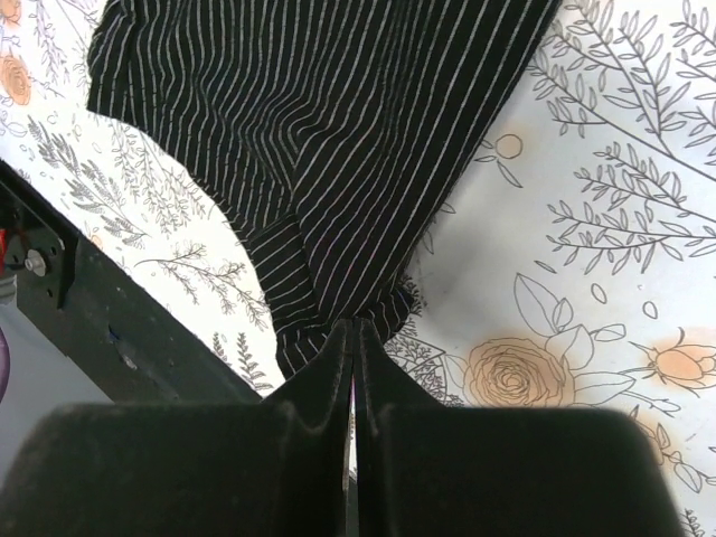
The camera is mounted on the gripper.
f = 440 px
farther target (the point at [650, 28], the point at [530, 286]):
The point at [530, 286]
farther target (the point at [564, 260], the point at [443, 302]):
The point at [443, 302]
farther target (the point at [266, 314], the point at [695, 199]):
The point at [266, 314]
